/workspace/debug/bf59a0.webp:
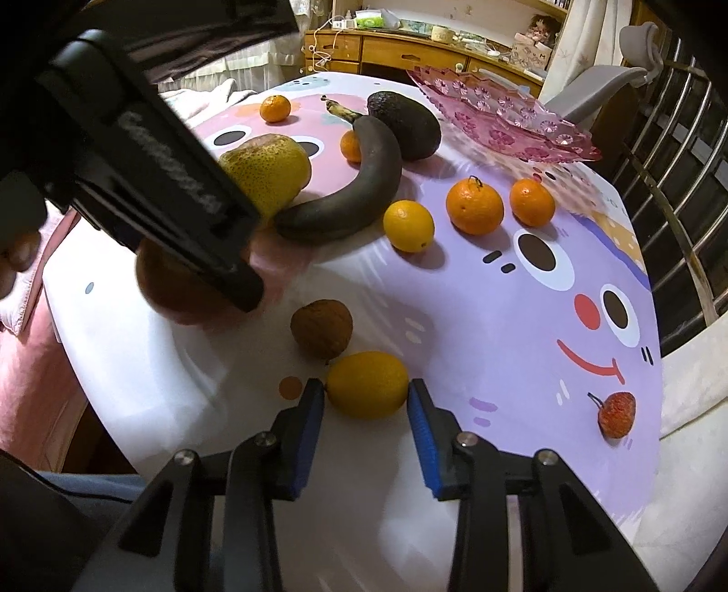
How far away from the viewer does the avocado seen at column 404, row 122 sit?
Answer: ~0.194 m
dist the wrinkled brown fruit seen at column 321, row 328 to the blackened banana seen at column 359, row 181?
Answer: ~0.109 m
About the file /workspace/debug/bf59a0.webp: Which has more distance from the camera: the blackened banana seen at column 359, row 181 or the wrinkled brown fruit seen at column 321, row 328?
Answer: The blackened banana
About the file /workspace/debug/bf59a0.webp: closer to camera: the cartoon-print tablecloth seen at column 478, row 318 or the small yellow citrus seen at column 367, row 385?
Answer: The small yellow citrus
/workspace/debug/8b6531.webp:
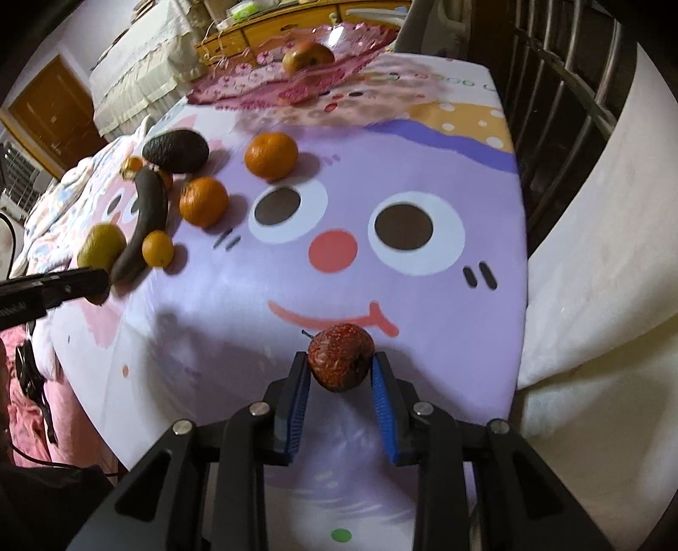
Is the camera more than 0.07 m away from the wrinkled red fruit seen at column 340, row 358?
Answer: Yes
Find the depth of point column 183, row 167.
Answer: ~0.220 m
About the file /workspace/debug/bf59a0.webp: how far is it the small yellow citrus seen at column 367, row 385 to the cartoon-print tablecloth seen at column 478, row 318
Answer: ~0.089 m
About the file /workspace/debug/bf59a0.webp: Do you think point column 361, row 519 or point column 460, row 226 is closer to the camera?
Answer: Point column 361, row 519
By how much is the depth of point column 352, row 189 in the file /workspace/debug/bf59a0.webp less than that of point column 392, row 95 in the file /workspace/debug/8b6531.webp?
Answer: 0.057 m
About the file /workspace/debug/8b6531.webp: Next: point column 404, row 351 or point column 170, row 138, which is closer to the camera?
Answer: Point column 404, row 351
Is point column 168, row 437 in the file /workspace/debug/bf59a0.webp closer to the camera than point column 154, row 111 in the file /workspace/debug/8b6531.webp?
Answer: Yes
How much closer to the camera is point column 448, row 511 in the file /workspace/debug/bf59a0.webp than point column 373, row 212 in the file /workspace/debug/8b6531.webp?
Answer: 0.067 m
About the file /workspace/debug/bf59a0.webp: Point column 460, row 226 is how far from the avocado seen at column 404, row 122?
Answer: ~0.104 m
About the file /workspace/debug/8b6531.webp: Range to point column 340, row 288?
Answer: ~0.160 m
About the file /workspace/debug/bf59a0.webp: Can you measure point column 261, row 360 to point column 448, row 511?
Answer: ~0.125 m
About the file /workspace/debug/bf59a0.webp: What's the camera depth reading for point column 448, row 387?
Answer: ~0.139 m
